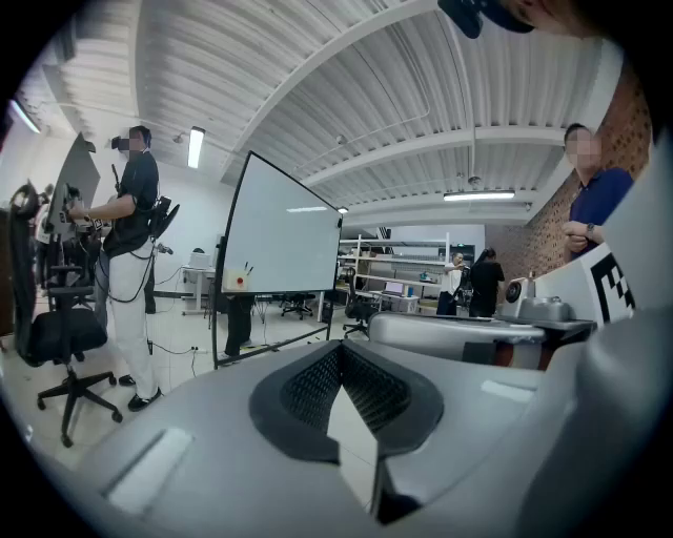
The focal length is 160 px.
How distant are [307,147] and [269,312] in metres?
3.029

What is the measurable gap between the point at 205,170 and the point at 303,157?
2186 millimetres

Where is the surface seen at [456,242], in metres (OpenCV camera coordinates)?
(3.325, -0.683, 3.782)

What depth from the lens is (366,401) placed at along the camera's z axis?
0.256ft

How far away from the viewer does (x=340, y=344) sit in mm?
99

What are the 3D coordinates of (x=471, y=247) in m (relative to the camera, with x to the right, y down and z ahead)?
(3.663, -0.526, 3.558)

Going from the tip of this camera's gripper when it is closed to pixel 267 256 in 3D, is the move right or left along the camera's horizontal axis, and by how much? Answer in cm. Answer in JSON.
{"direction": "left", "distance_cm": 48.5}

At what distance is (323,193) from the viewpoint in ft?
12.352

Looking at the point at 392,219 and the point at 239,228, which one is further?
the point at 392,219

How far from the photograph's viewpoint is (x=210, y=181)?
8.791 feet

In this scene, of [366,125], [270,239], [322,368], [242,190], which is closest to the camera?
[322,368]

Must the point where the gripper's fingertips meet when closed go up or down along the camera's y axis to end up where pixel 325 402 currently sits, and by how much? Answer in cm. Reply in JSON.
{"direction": "down", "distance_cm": 3.3}

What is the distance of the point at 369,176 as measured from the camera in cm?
277.8

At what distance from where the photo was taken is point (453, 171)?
2.050 m

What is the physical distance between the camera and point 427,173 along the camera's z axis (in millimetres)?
2323

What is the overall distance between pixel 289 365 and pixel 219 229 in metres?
4.039

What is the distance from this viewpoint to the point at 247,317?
1.507 metres

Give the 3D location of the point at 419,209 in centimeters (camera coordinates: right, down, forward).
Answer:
(188.2, -131.9, 330.6)

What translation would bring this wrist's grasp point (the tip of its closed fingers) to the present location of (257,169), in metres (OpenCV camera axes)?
(-0.525, -0.681, 0.757)

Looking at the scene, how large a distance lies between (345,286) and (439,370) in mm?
2975

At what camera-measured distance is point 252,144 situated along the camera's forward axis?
2040 millimetres

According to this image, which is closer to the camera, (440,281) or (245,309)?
(245,309)

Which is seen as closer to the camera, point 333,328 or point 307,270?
point 307,270

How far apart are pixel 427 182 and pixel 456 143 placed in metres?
1.233

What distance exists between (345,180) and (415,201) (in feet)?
5.240

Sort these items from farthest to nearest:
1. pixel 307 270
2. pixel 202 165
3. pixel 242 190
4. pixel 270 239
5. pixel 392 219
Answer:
pixel 392 219
pixel 202 165
pixel 307 270
pixel 270 239
pixel 242 190

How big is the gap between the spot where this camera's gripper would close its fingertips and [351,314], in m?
2.500
